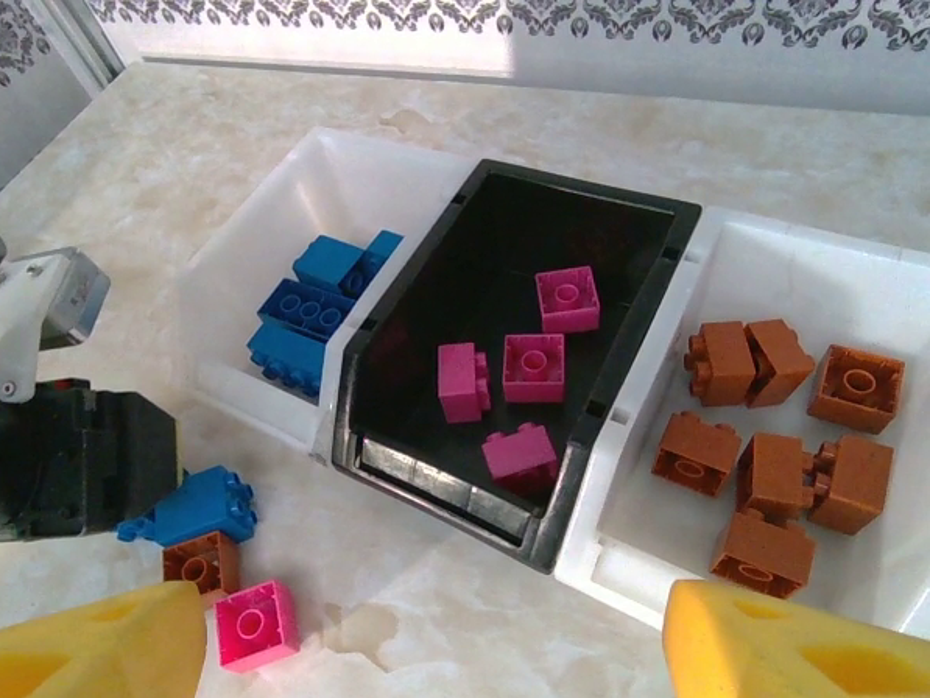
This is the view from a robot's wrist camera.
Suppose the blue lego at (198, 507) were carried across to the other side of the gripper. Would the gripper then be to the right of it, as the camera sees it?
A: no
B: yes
A: no
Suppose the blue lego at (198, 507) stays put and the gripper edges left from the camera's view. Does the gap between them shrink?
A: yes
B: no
A: yes
